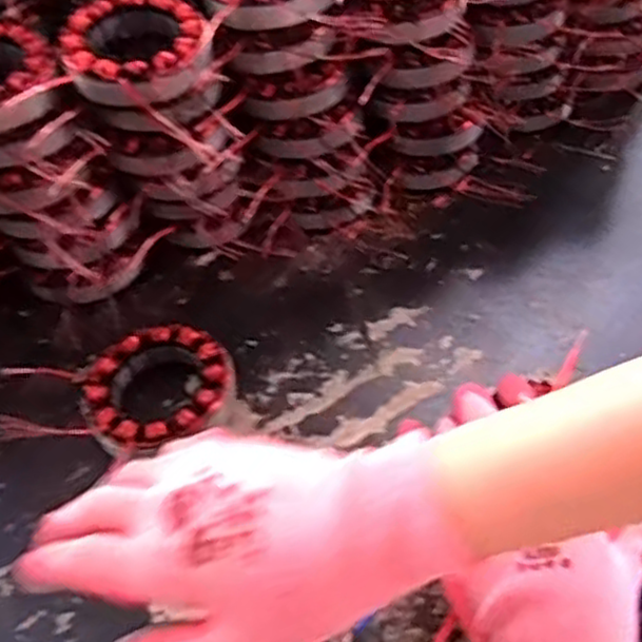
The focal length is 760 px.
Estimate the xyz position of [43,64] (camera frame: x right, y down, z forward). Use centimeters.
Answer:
(-16.1, -14.9, 43.3)

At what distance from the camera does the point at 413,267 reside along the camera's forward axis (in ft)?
1.809

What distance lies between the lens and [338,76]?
1.693 ft

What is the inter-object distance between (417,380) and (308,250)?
0.462 feet

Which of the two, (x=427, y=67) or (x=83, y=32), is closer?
(x=83, y=32)

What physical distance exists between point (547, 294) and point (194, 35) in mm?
293

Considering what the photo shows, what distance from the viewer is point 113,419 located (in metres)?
0.470

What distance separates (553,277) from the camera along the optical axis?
1.740 feet

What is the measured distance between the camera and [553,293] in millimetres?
523

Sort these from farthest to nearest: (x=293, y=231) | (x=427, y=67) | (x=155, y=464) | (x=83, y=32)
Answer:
(x=293, y=231), (x=427, y=67), (x=83, y=32), (x=155, y=464)

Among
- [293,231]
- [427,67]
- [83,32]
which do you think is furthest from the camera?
[293,231]

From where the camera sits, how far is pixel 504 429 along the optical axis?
299 mm

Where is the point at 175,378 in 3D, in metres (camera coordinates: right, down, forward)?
(-0.093, 0.035, 0.509)

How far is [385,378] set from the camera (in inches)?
19.59

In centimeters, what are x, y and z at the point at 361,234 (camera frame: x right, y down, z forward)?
(3.1, -6.7, 57.3)

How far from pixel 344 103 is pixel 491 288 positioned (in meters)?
0.169

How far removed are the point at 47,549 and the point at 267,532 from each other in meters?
0.100

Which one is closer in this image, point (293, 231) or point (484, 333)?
point (484, 333)

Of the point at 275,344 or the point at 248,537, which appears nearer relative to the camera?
the point at 248,537

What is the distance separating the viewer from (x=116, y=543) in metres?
0.309

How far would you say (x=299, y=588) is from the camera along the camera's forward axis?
287mm

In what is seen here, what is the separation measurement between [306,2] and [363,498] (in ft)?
1.006

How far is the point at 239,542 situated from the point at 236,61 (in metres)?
0.317
